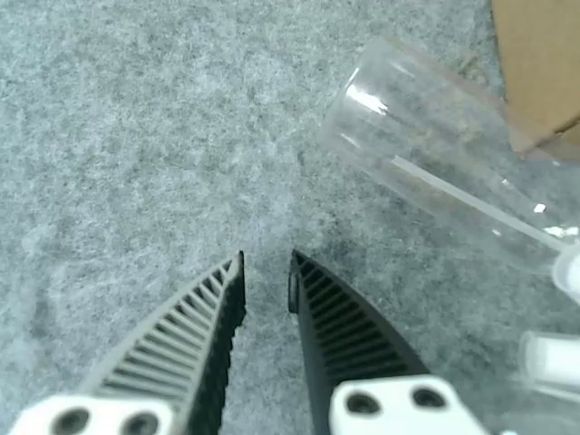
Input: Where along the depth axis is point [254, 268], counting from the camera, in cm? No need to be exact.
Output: 18 cm
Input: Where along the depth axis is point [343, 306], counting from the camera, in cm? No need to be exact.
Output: 11 cm
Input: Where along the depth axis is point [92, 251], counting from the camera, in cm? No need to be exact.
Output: 18 cm
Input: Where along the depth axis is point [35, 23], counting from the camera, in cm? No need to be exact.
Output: 21 cm
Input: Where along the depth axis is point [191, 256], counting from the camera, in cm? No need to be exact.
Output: 18 cm
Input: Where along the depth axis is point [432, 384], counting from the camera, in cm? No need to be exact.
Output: 8 cm
